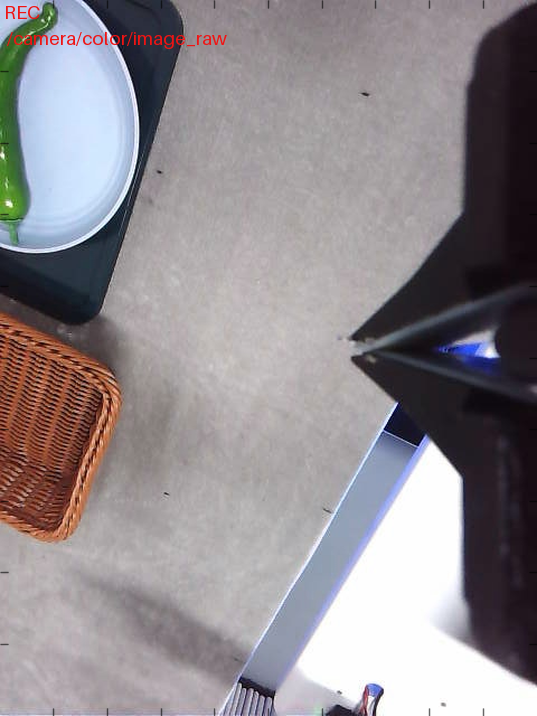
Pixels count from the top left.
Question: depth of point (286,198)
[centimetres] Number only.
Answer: 38.3

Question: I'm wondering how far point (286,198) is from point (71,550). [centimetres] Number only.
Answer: 42.9

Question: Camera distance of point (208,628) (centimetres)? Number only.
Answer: 53.8

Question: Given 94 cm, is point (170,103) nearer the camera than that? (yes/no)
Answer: yes

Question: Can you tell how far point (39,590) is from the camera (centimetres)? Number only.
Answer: 56.9

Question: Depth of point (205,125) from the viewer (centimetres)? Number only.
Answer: 37.8

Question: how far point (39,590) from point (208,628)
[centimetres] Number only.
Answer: 19.8

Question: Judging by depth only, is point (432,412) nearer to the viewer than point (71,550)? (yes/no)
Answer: yes

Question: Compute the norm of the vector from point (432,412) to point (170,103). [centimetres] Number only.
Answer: 36.3

